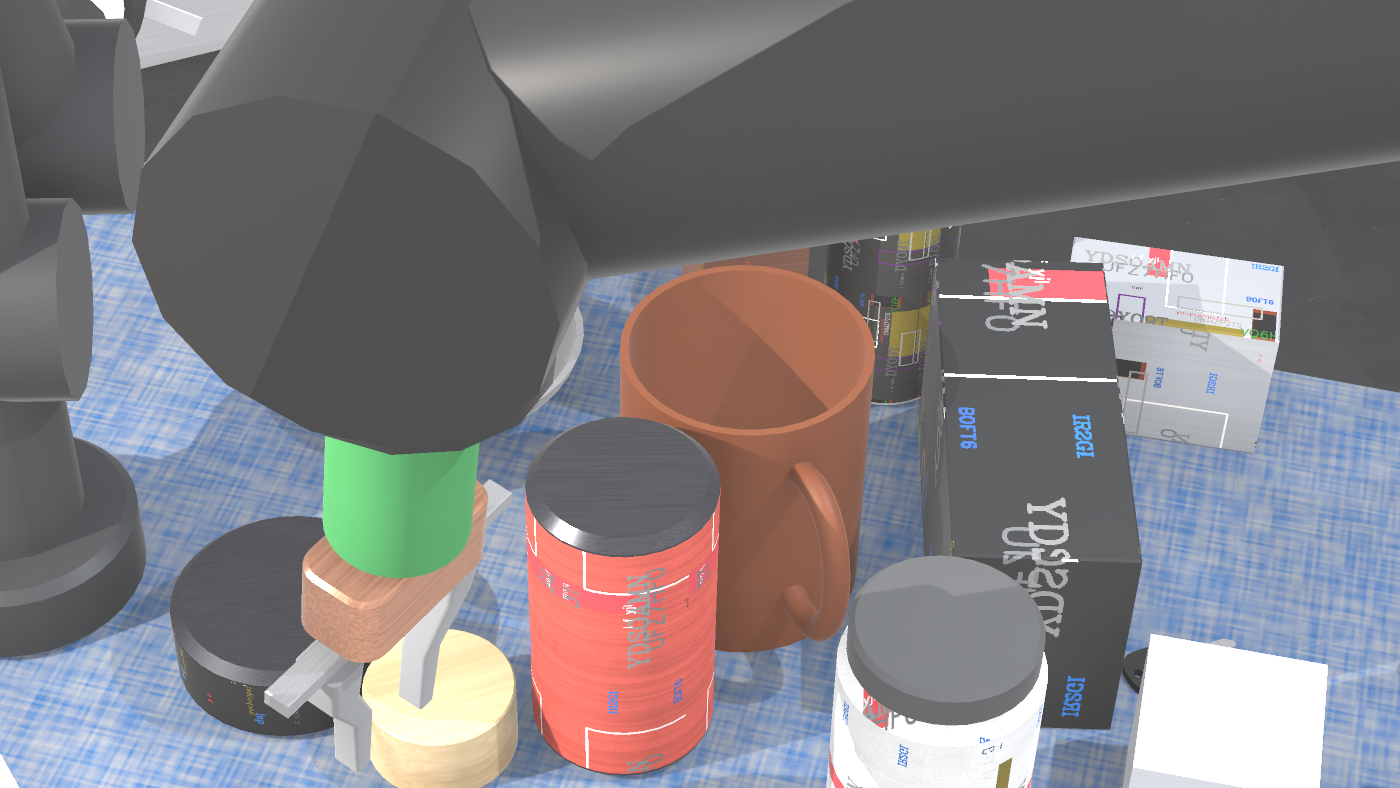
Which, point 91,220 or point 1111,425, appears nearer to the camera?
point 1111,425

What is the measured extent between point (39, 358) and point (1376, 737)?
0.498 m

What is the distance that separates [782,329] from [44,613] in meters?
0.293

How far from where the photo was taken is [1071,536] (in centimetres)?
92.4

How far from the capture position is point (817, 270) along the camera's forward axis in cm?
254.1

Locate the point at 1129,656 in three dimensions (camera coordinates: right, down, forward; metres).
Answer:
(0.161, 0.099, 1.000)

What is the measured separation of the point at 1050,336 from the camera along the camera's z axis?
3.284 ft

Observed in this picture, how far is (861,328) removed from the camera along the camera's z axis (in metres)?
0.968

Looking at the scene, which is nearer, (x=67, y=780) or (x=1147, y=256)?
(x=67, y=780)

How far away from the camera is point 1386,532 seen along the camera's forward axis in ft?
3.463

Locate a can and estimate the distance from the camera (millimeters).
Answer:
(622,593), 888 millimeters

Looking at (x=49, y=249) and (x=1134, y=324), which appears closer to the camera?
(x=49, y=249)

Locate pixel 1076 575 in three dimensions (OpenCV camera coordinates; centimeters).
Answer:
(13.0, 6.3, 92.2)

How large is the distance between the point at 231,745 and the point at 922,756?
270 millimetres

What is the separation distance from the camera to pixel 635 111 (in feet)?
1.866

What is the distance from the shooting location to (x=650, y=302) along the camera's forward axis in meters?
0.977

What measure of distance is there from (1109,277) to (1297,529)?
0.409 feet

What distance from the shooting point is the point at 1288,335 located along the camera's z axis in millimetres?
2486

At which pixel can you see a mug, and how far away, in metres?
(771,478), 0.941 metres
